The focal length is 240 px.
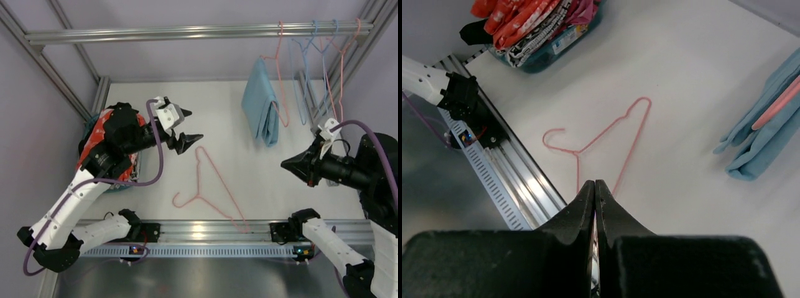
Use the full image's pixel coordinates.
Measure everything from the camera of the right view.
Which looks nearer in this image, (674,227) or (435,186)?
(674,227)

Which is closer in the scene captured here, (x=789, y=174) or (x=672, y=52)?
(x=789, y=174)

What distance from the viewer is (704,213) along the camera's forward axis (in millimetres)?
487

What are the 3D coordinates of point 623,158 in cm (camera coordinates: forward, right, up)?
(55.9, 5.2, -1.7)

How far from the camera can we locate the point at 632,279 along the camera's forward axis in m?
0.03

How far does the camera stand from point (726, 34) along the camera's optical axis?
64.4cm

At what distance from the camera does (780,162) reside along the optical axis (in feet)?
1.64

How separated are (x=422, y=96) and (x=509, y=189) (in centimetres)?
26.9

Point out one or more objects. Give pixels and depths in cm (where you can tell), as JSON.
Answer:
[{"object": "hanger", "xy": [606, 129]}, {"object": "teal bin", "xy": [559, 45], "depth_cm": 65.6}]

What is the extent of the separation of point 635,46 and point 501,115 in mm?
418

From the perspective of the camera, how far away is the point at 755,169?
0.38 meters

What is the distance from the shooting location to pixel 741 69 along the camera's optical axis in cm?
59.6

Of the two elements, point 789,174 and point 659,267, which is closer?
point 659,267

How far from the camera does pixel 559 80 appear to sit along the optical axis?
0.68 m

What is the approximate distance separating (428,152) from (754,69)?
87.0 centimetres

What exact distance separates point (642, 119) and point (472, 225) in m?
0.47

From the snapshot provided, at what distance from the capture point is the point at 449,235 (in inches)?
1.30

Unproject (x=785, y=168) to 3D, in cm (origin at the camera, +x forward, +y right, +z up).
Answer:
(49.4, 37.9, -3.6)
